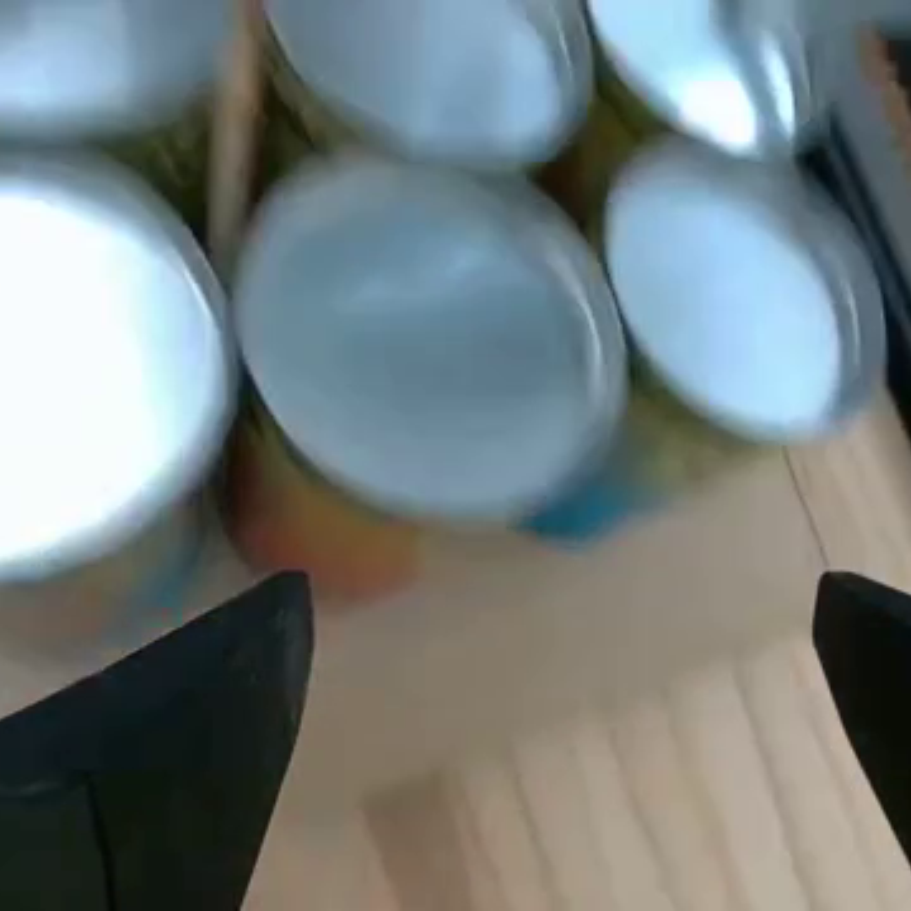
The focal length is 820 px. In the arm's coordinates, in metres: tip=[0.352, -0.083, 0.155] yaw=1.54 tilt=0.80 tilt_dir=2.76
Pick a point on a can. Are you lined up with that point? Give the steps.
Can: pixel (8, 72)
Going straight down, the gripper lands at: (382, 697)
Gap right in the image ~ -0.089 m
Gap up in the image ~ 0.086 m
Image right, in the arm's axes = (cos(yaw), sin(yaw)) = (cos(1.54), sin(1.54)) = (0.031, 1.000)
Image up, in the arm's axes = (-sin(yaw), cos(yaw)) = (-1.000, 0.031)
Move = gap right * image right + gap up * image up = -0.089 * (0.031, 1.000) + 0.086 * (-1.000, 0.031) = (-0.089, -0.086) m
Goal = tip + move = (0.352, -0.083) + (-0.089, -0.086) = (0.263, -0.169) m
Distance to move = sqrt((-0.089)**2 + (-0.086)**2) = 0.124 m
Lined up (within 0.02 m)? 0.124 >= 0.02, so no
